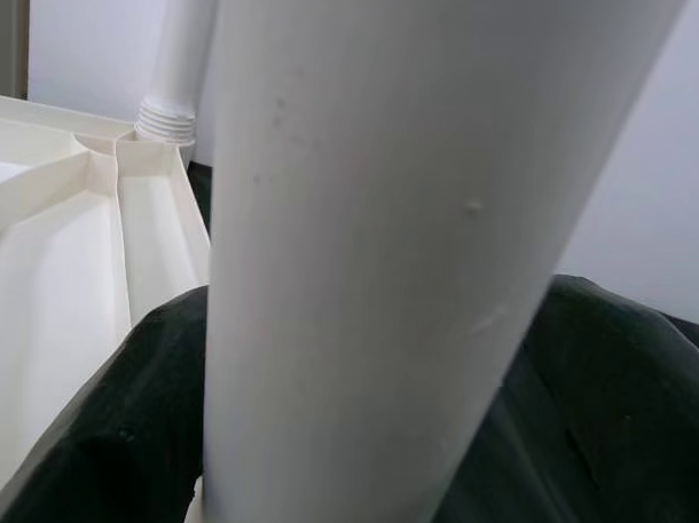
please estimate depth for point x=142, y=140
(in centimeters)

around 42.9 centimeters

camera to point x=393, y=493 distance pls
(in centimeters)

around 6.2 centimeters

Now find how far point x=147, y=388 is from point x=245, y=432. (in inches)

around 0.6 inches

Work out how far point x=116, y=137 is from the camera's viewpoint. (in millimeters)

around 406 millimeters

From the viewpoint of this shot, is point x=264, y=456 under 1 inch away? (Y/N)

N

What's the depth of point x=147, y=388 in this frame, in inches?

around 2.4 inches

